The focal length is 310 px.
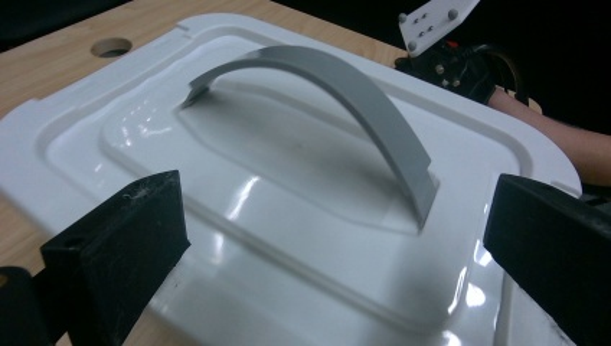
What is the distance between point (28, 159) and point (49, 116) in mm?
25

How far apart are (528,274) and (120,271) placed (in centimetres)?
9.1

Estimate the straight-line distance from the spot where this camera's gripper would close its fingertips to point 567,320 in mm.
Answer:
70

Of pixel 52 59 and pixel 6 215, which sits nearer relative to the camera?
pixel 6 215

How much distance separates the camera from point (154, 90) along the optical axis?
0.565 ft

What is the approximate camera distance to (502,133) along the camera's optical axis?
0.173 m

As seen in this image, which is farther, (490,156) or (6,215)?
(6,215)

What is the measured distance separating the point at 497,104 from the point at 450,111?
5.34 inches

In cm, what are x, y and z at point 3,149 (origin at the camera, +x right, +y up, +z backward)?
(-13.3, 1.1, -13.7)

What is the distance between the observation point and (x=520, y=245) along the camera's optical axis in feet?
0.245

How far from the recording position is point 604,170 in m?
0.282

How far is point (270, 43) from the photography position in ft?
0.688

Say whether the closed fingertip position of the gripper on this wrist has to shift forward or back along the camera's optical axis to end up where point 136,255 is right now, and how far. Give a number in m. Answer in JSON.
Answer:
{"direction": "back", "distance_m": 0.047}

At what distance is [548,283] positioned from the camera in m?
0.069

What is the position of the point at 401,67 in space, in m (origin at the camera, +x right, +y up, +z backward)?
(0.099, 0.110, -0.324)

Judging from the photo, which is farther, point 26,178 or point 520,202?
point 26,178

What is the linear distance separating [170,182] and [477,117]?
0.556 ft

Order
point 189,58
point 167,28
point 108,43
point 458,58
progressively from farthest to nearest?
point 167,28, point 108,43, point 458,58, point 189,58

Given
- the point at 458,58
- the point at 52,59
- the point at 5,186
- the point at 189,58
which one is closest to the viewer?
the point at 5,186

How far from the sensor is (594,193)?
0.306m

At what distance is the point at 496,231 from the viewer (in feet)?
0.265

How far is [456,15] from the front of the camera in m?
0.228

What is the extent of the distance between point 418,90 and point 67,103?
0.192 m

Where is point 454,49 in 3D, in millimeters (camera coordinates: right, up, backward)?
(114, 94, -237)

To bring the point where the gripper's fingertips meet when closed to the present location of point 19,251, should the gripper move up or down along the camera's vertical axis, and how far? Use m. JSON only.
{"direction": "down", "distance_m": 0.052}

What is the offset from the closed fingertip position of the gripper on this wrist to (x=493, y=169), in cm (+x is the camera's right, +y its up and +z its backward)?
(8.9, 1.0, -4.9)

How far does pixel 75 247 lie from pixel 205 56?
0.168m
